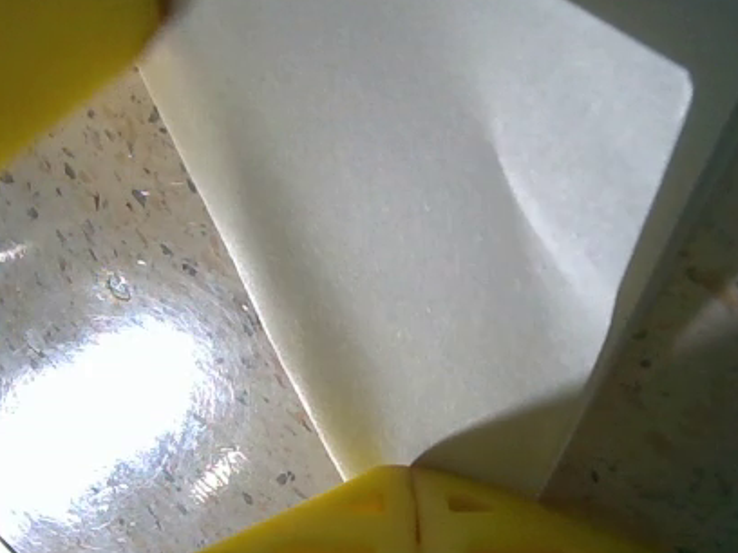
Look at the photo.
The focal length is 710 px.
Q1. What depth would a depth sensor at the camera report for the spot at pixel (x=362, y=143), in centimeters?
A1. Depth: 7.5 centimetres.

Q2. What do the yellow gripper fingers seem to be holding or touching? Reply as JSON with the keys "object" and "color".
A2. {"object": "sheet of paper", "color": "white"}

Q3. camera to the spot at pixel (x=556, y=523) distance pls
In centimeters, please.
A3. Somewhere near 7.4 centimetres.

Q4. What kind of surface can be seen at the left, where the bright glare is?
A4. A shiny, speckled floor

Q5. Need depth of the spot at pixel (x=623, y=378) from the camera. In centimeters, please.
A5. Roughly 6.8 centimetres from the viewpoint.

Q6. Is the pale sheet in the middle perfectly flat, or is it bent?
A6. Bent and creased

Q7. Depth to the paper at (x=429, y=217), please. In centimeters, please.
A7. The paper at (x=429, y=217) sits about 7.4 centimetres away.

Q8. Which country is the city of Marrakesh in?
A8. Marrakesh is in Morocco.

